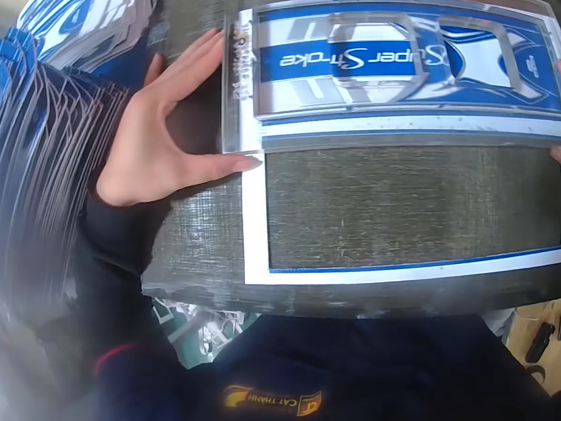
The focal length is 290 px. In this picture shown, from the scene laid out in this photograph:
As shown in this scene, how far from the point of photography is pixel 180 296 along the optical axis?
247mm

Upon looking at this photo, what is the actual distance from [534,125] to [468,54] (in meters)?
0.080

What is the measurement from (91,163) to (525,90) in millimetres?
397

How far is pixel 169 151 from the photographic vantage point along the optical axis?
0.195 metres

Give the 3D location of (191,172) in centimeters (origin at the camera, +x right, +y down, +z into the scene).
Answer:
(-6.5, -2.7, 20.2)

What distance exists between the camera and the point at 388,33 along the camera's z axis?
19.1cm

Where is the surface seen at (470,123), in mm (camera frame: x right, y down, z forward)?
(133, -61, 162)

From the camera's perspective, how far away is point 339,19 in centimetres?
19.8

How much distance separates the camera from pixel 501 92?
6.40 inches

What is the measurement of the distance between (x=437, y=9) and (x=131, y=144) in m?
0.262

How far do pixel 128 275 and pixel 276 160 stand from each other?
0.584 ft

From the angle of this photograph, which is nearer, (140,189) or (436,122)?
(436,122)

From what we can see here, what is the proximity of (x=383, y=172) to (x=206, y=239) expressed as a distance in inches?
5.96

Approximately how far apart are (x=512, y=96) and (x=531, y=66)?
4.8 centimetres

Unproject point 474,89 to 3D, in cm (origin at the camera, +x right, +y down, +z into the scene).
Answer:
(15.1, -9.3, 17.1)

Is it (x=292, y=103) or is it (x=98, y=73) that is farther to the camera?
(x=98, y=73)

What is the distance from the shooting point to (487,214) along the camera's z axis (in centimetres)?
18.5

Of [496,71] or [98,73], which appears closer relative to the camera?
[496,71]

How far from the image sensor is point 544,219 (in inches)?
6.75

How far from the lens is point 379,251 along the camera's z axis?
0.207 m

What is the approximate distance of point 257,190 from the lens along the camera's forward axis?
0.732 feet
